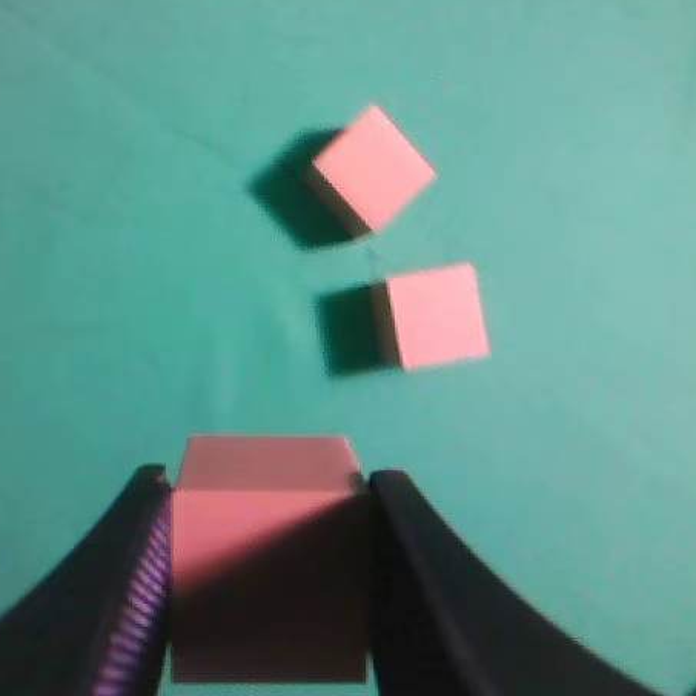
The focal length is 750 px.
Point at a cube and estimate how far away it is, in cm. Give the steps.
Location: (268, 510)
Endpoints: (172, 559), (367, 559)
Span in pixels = 367 - 172 = 195 px
Real span ≈ 2.7 cm
Distance from the camera = focal length · real span / span in pixels = 750 · 2.7 / 195 = 10.4 cm
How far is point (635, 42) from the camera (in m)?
0.301
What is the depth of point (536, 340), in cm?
29.2
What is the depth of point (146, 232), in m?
0.276
